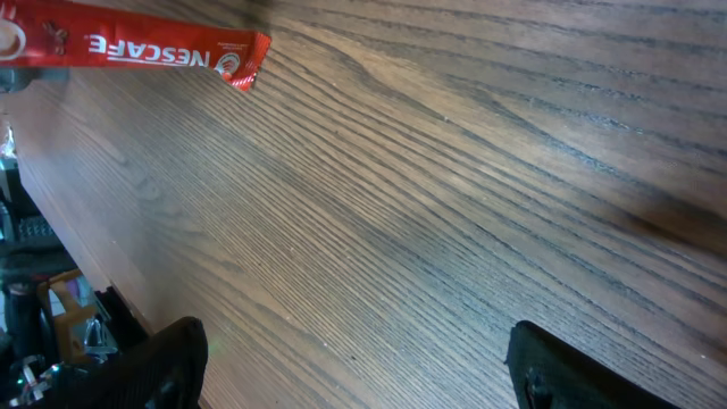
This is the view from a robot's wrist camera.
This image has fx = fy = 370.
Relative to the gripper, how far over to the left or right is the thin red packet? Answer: 10.8 centimetres to the left, more or less.
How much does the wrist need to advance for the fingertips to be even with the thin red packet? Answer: That'd be 7.1 centimetres.
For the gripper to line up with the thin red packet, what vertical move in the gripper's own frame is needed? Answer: The thin red packet is 7.2 centimetres up.
